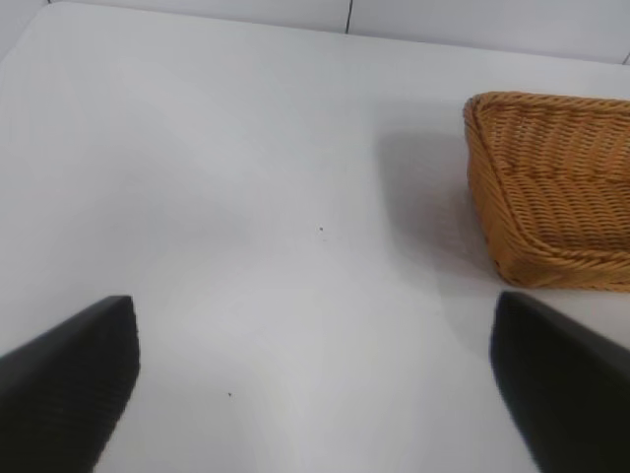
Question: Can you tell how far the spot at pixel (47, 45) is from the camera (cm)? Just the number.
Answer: 59.1

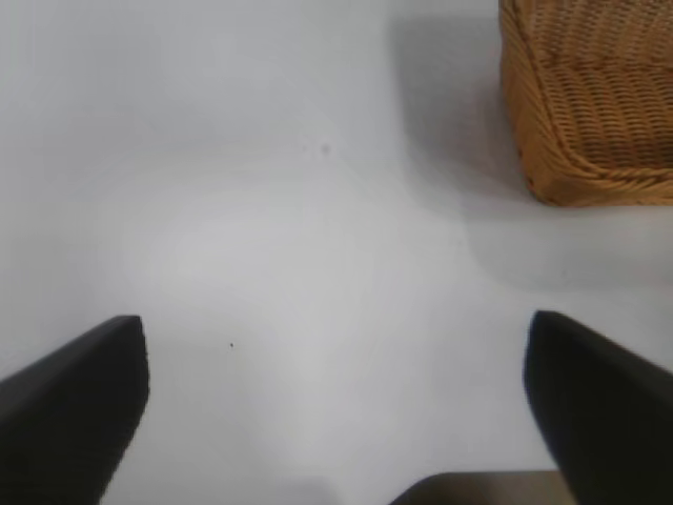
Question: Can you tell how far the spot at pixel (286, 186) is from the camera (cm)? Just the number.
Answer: 40.2

